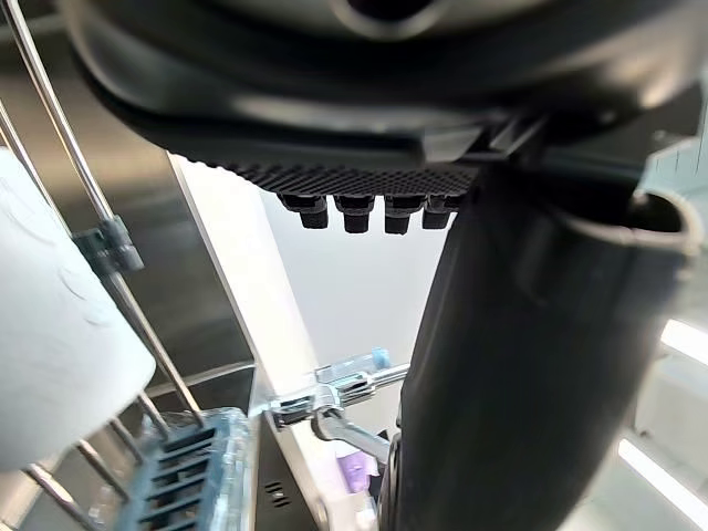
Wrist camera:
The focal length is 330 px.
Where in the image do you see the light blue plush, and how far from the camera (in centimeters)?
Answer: I don't see a light blue plush.
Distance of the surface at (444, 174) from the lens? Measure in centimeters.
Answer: 6 centimeters.
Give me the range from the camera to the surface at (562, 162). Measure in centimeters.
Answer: 4 centimeters.
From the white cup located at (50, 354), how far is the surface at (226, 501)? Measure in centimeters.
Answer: 16 centimeters.
